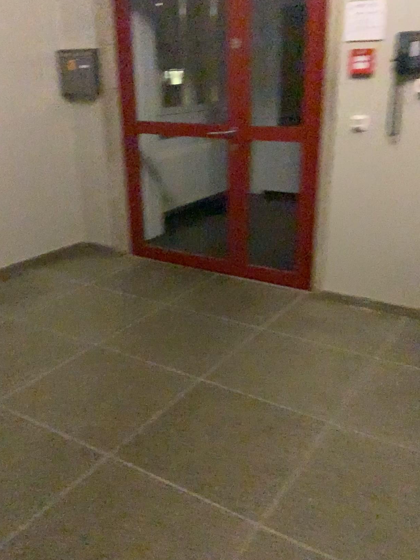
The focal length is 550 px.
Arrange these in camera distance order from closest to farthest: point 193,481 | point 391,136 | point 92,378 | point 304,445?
point 193,481 < point 304,445 < point 92,378 < point 391,136

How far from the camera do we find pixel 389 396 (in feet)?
8.44

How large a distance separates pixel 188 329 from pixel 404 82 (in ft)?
6.12

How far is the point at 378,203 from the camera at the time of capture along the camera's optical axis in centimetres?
334

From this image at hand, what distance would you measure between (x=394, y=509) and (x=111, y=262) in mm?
3028

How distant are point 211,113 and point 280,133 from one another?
47.6 inches

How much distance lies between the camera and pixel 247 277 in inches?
155

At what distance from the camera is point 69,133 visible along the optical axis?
4.36m

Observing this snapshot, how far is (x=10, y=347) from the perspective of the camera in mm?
3104

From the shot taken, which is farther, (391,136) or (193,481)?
(391,136)

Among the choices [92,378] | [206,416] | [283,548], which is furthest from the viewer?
[92,378]

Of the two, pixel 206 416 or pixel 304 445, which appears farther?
pixel 206 416

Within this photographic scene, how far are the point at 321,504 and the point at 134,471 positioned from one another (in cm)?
72

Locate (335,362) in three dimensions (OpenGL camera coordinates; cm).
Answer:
(66, -44, -288)

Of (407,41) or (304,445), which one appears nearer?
(304,445)

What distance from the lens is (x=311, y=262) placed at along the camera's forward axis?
12.2ft

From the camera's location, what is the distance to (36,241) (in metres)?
4.40

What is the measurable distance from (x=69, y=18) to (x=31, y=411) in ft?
9.86

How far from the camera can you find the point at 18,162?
416 cm

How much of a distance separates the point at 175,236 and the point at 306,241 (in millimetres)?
1559

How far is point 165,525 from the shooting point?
1.87 m

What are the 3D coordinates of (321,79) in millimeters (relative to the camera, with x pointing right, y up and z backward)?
(682, 1218, -3310)

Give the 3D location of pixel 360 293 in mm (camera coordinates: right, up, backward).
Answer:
(989, -88, -3584)
